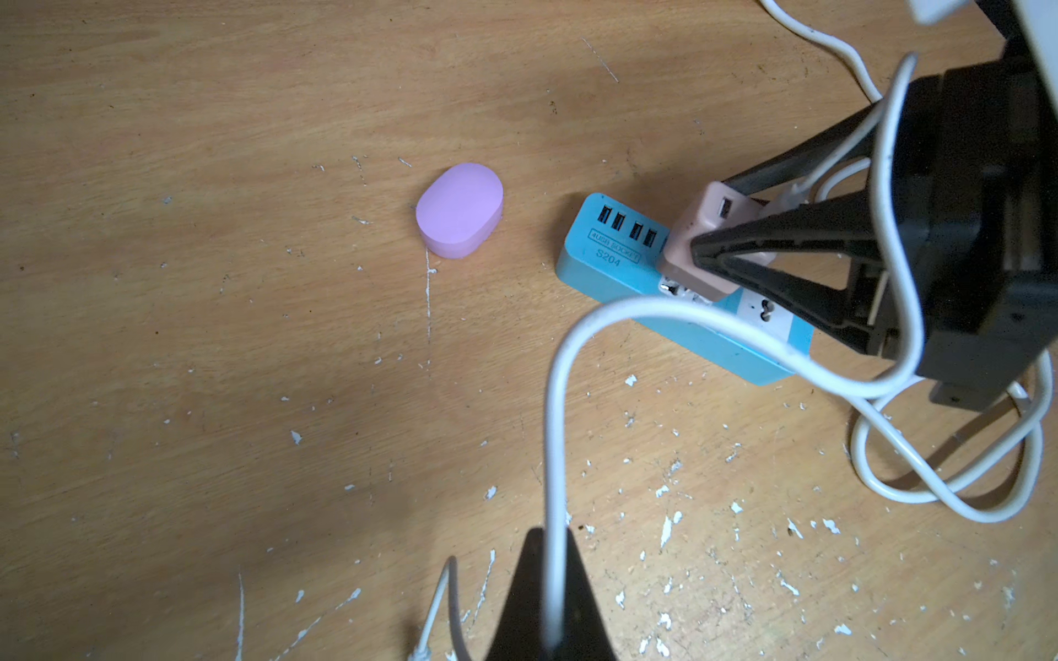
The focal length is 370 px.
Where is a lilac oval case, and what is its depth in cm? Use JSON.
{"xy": [460, 209], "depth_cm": 22.2}
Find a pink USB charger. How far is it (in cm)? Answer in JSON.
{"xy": [686, 252], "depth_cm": 18.2}
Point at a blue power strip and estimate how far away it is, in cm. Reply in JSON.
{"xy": [616, 258], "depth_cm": 21.9}
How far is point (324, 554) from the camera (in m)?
0.183
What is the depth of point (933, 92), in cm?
12.3
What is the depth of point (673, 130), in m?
0.298
